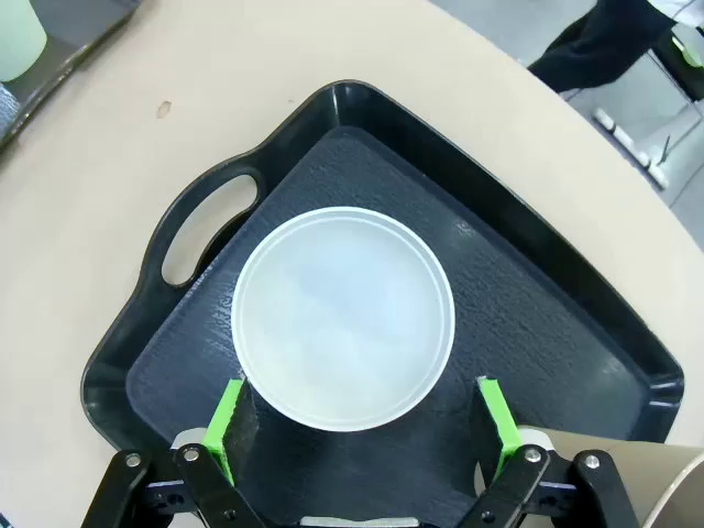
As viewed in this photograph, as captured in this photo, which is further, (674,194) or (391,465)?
(674,194)

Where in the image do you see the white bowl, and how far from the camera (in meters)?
[344,317], 0.242 meters

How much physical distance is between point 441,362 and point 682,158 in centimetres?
201.5

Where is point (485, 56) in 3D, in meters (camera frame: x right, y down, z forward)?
(0.119, -0.198, 0.310)

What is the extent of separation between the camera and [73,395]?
220 mm

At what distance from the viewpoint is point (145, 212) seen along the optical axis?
0.813 ft

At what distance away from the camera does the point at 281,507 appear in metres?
0.23

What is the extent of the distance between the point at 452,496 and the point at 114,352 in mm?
240

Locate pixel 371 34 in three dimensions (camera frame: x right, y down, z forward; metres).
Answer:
(0.015, -0.205, 0.297)

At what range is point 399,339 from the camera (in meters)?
0.24

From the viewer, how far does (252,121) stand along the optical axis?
268mm

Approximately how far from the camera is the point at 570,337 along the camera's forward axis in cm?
27.1

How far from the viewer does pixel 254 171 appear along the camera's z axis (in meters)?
0.24

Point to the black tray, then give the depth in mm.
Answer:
[528,319], 268 mm

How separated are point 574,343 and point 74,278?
1.216 ft

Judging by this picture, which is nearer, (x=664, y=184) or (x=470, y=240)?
(x=470, y=240)

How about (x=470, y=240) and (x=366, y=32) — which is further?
(x=366, y=32)

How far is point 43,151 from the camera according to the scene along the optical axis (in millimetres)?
243

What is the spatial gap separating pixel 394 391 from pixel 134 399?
166 millimetres
